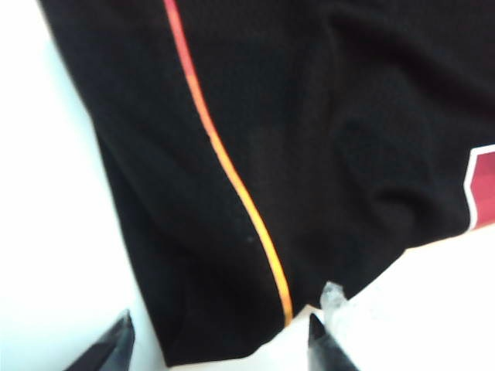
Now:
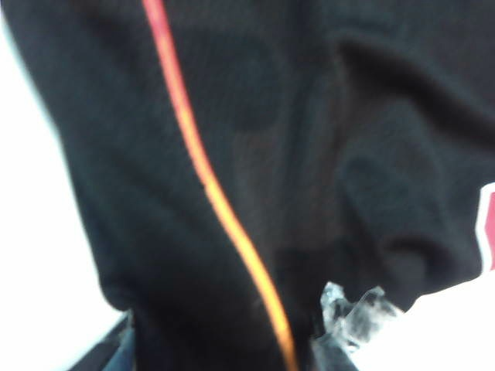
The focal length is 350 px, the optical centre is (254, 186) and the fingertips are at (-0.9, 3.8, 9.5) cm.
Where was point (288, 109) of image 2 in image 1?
[285, 76]
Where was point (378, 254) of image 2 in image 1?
[368, 205]
